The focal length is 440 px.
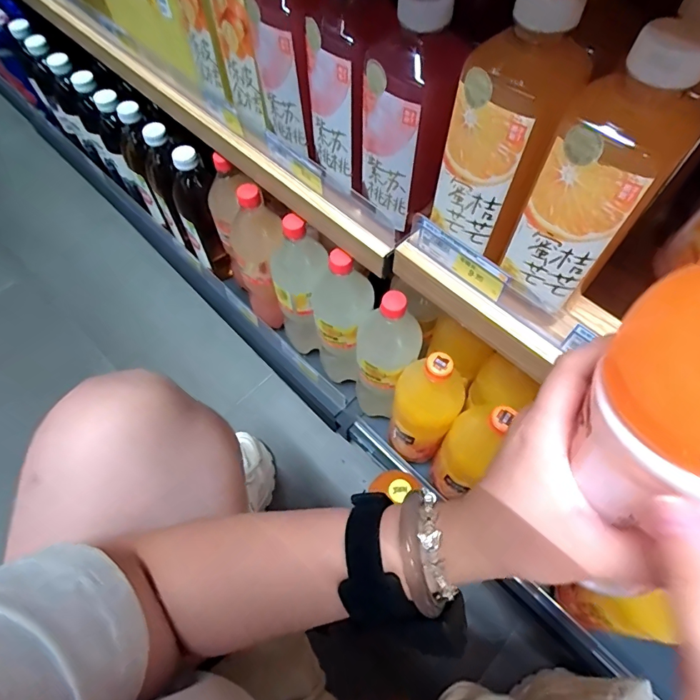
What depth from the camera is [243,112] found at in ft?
1.781

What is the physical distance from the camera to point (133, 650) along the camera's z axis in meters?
0.213

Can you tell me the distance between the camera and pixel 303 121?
471mm

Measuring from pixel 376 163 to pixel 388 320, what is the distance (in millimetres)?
189

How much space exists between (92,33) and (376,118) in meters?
0.675

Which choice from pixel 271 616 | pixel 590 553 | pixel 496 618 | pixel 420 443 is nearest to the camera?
pixel 590 553

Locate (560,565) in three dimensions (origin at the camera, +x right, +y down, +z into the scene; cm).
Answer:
(9.5, 9.8, 20.0)

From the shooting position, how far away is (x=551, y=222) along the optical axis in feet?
1.040

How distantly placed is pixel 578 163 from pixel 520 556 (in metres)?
0.235

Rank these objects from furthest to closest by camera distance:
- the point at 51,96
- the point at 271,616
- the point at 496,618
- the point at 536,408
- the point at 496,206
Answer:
1. the point at 51,96
2. the point at 496,618
3. the point at 496,206
4. the point at 271,616
5. the point at 536,408

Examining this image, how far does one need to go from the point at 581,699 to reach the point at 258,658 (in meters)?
0.272

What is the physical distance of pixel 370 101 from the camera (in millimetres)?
372

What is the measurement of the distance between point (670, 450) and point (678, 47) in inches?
8.63

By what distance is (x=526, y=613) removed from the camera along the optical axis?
67.5cm

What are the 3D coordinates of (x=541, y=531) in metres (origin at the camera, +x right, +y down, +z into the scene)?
(0.089, 0.084, 0.204)

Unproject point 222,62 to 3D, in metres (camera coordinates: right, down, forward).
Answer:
(-0.148, -0.335, 0.512)

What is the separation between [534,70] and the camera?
0.286 meters

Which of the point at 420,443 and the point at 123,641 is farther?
the point at 420,443

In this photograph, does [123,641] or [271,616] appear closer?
[123,641]

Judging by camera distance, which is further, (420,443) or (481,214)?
(420,443)

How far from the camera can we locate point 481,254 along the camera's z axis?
395 mm

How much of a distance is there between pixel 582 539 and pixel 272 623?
0.590ft

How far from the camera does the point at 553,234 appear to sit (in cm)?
32.5
